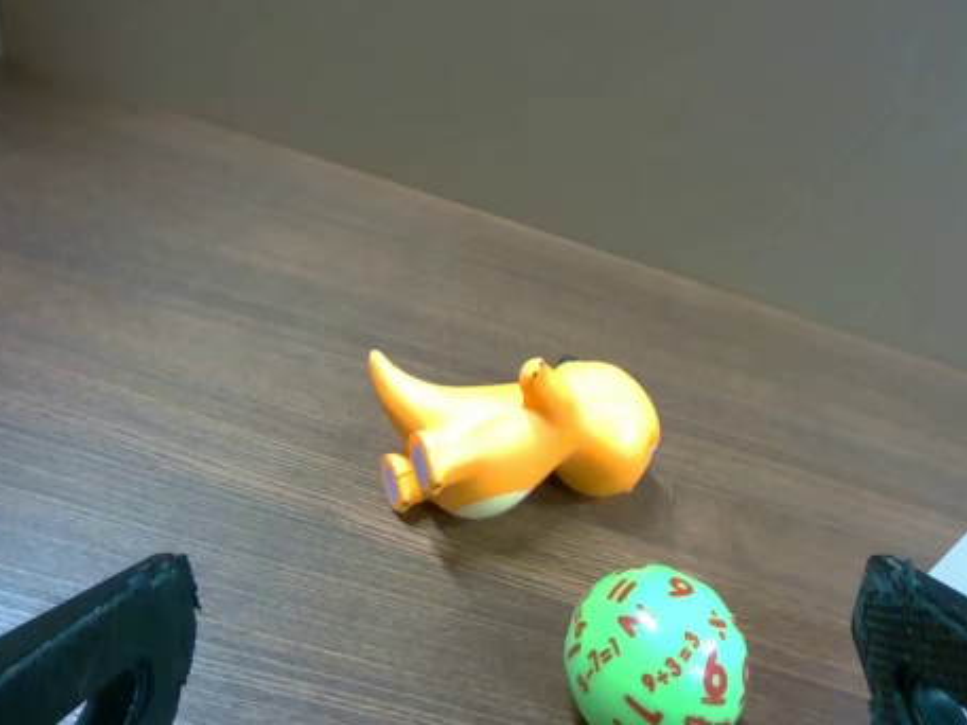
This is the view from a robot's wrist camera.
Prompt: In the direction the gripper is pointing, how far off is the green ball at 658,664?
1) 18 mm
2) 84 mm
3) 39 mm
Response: 2)

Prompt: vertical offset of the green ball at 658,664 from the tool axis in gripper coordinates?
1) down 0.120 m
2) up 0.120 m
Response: 1)

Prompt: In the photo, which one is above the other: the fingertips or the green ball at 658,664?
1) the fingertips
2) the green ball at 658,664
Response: 1)

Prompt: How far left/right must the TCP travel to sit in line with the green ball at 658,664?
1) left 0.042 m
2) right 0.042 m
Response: 2)

